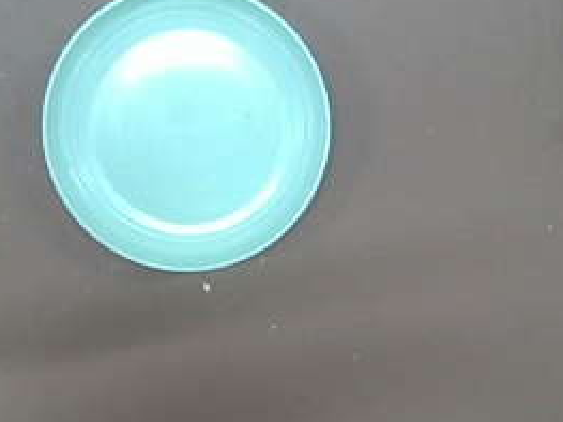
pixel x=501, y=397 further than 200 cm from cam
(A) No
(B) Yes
(A) No
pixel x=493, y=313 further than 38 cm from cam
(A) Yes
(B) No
(A) Yes
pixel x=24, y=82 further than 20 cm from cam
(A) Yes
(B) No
(A) Yes
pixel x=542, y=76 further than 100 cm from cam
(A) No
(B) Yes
(A) No
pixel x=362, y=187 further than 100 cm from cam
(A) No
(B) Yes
(A) No
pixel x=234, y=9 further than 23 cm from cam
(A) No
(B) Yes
(B) Yes
